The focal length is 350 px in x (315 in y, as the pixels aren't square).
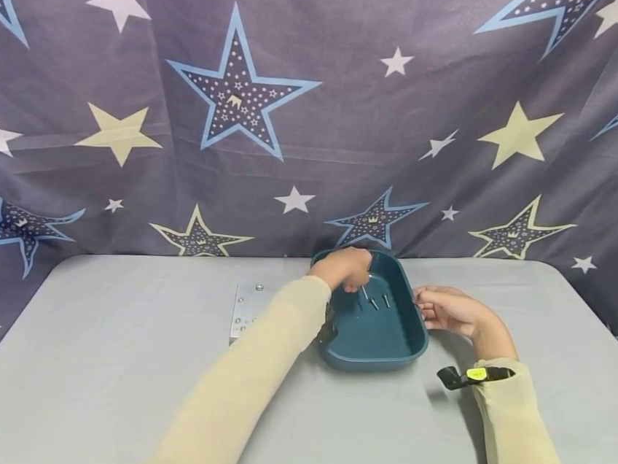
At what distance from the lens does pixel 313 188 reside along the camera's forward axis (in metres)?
0.560

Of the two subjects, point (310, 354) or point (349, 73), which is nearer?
point (349, 73)

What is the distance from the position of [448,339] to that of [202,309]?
0.419m

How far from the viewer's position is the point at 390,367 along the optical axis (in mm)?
525

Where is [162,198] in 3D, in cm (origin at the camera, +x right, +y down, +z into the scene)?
(-25.9, -6.5, 62.0)

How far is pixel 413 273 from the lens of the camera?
723mm

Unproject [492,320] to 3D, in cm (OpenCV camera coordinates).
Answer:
(25.4, 13.6, 49.3)

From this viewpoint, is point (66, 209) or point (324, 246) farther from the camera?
point (324, 246)

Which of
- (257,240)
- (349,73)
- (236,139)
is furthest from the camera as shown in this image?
(257,240)

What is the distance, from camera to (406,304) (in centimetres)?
63.6

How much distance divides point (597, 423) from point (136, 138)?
2.591 ft

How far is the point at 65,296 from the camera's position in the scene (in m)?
0.606

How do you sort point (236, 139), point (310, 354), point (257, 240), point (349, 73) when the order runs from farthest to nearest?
point (257, 240) > point (310, 354) > point (236, 139) > point (349, 73)

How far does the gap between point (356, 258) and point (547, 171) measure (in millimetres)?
344

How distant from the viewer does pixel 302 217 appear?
0.607m

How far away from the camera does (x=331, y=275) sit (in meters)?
0.466

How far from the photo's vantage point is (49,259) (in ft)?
2.111

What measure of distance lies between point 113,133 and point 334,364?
489mm

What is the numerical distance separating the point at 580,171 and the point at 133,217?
2.572 ft

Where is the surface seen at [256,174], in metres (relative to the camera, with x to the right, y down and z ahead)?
(-0.080, -0.095, 0.536)

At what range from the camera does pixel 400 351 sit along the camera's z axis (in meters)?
0.553

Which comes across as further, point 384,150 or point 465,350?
point 465,350

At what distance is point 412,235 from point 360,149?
11.02 inches
